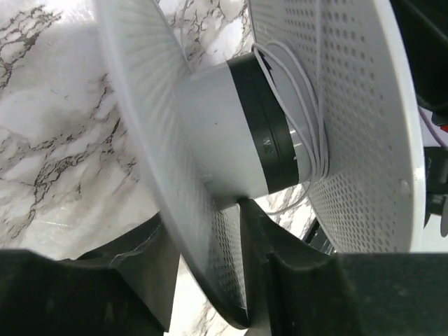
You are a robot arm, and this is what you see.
How far should you strafe to line up with the marble at 73,194? Answer: 4.0 inches left, more or less.
What advance is still needed to bring the fingertips level with the marble at 73,194? Answer: 1.2 inches more.
